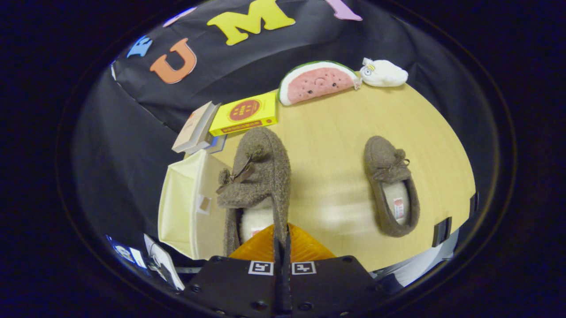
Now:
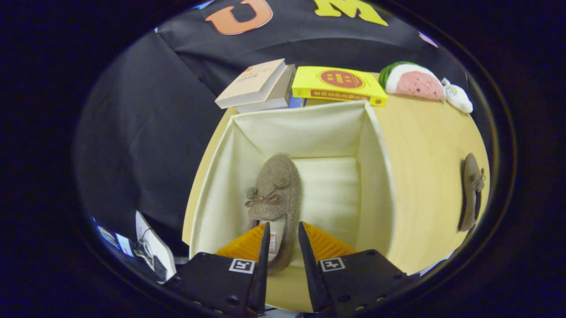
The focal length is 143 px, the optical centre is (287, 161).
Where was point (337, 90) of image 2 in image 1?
[236, 124]
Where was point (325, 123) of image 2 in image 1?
[198, 164]
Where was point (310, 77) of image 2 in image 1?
[222, 117]
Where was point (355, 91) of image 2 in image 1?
[248, 120]
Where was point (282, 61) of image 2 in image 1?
[209, 103]
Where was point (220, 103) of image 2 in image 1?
[175, 149]
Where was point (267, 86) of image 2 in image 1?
[195, 134]
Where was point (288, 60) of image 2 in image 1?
[217, 99]
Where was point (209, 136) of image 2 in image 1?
hidden
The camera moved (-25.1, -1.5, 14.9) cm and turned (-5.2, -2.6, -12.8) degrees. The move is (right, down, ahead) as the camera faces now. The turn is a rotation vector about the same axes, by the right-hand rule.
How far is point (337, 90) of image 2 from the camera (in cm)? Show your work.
Same point in image 1: (236, 124)
Lens distortion: too large to triangulate
Depth ≈ 31.1 cm
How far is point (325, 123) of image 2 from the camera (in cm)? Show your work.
Same point in image 1: (198, 164)
Lens distortion: too large to triangulate
Depth ≈ 16.8 cm
